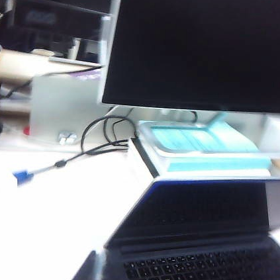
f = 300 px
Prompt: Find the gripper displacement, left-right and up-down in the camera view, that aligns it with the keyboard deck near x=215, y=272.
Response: 0.138 m right, 0.312 m down

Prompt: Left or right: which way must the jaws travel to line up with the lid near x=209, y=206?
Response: right

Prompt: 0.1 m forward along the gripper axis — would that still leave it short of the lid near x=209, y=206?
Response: yes

